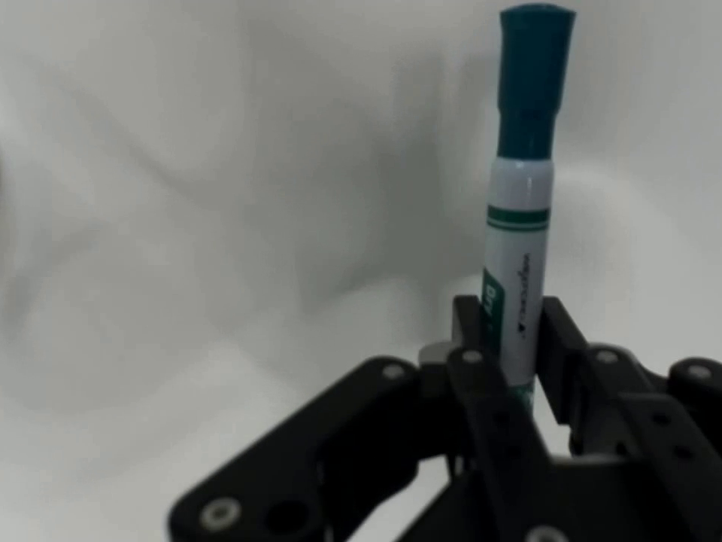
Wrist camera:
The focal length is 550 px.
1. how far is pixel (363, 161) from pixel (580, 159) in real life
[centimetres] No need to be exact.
8
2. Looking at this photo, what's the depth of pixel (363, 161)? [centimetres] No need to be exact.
21
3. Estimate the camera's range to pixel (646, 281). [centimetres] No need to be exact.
22
